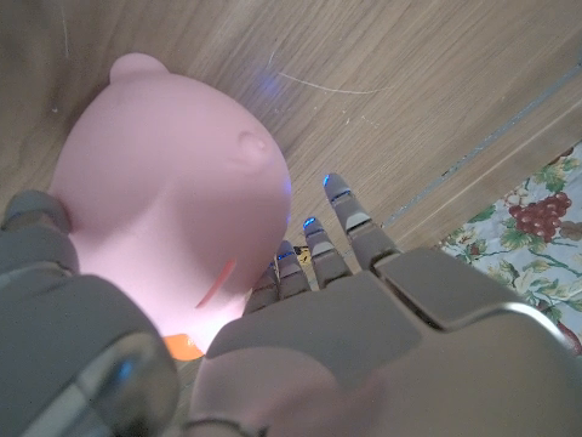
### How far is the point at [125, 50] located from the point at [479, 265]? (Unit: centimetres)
About 65.9 centimetres

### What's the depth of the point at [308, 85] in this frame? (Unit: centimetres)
About 20.7 centimetres

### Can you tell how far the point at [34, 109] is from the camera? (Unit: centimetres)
About 14.7 centimetres

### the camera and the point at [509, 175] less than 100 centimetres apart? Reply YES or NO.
YES

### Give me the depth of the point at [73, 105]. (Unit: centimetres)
About 15.3 centimetres

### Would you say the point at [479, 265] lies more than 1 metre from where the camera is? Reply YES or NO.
NO

